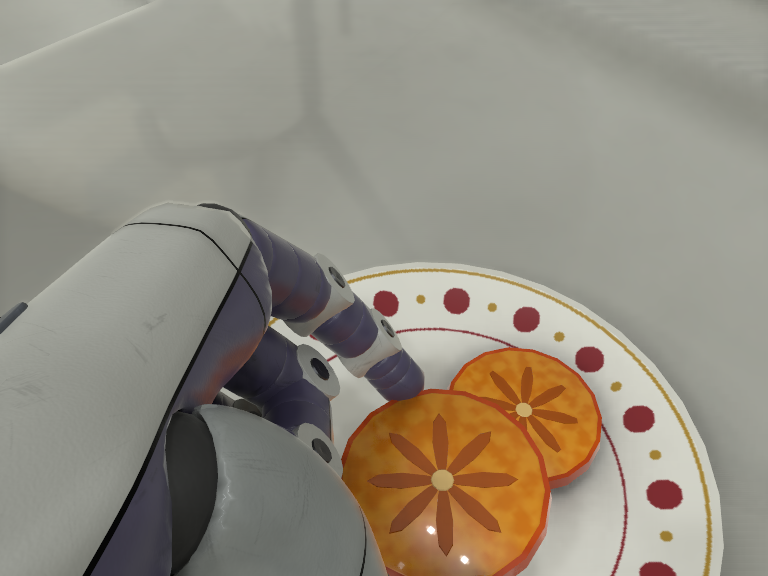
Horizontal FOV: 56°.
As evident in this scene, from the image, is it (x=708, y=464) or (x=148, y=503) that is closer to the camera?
(x=148, y=503)

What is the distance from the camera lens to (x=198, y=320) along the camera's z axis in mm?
111

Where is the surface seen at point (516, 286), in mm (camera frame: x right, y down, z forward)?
(55, -1, 302)

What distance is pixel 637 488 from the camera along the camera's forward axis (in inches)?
9.93

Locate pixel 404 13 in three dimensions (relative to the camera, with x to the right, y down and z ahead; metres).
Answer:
(0.013, -0.178, 0.471)

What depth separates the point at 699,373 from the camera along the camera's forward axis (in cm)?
29.5

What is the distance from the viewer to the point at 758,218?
0.355 m

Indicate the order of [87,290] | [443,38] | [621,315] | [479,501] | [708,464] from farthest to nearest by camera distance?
[443,38]
[621,315]
[708,464]
[479,501]
[87,290]

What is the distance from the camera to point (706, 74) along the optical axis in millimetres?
436

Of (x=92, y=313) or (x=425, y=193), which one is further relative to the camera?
(x=425, y=193)

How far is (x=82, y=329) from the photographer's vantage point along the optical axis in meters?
0.097

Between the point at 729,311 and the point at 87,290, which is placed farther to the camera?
the point at 729,311

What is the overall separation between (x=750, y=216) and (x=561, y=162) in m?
0.095

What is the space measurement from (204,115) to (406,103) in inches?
4.38

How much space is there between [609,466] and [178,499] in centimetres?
20.3

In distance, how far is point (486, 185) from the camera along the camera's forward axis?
36.5 cm

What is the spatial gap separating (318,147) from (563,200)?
0.422ft

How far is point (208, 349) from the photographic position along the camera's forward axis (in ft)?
0.361

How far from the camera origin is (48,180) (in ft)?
1.171

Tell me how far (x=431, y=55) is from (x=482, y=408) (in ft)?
0.965

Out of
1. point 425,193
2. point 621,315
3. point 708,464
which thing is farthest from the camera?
point 425,193

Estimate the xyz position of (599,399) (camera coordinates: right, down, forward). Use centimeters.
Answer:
(8.2, 4.2, 27.5)

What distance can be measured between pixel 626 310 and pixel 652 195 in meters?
0.080
